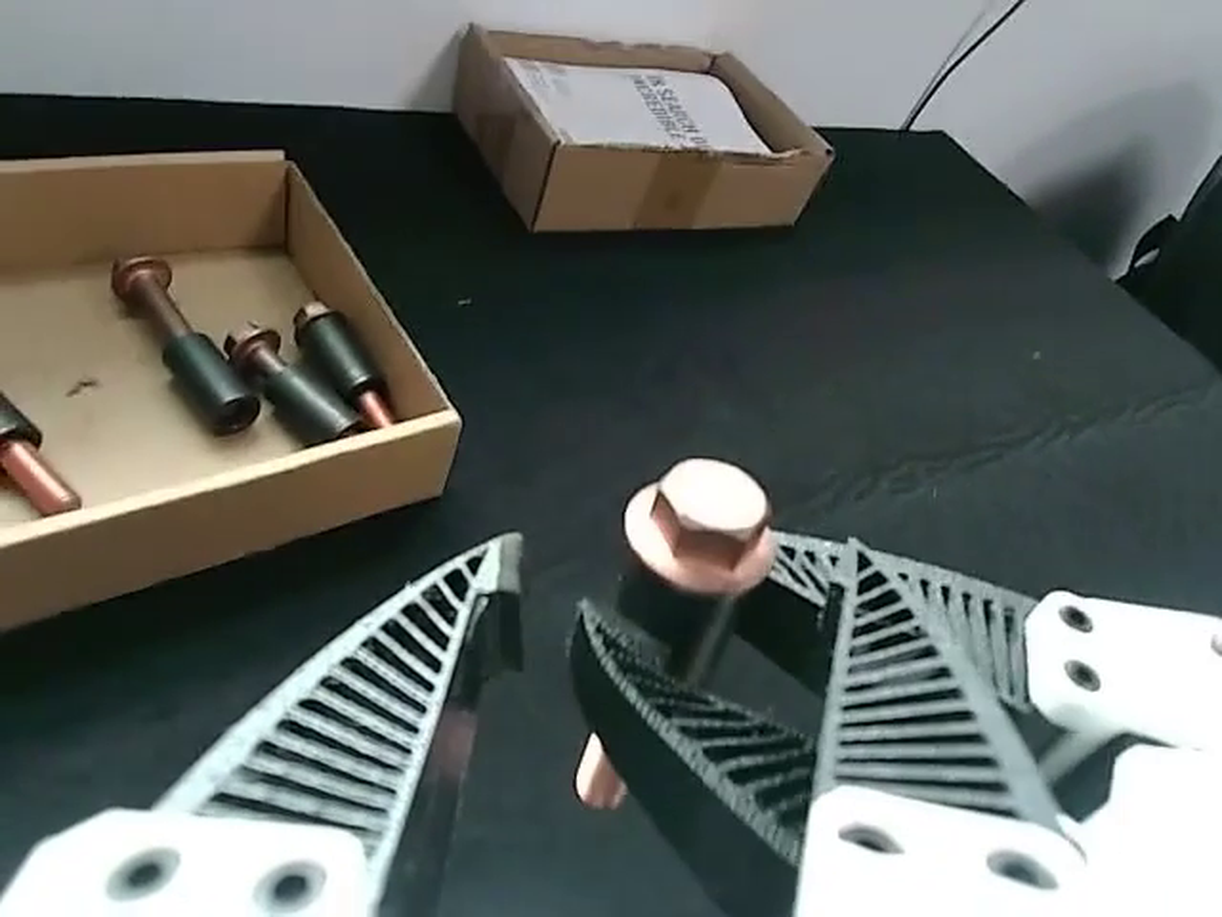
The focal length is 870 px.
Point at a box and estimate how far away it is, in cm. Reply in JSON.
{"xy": [650, 182], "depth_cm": 52.1}
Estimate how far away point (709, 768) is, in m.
0.090
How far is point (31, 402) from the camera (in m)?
0.332
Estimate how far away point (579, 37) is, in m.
0.593
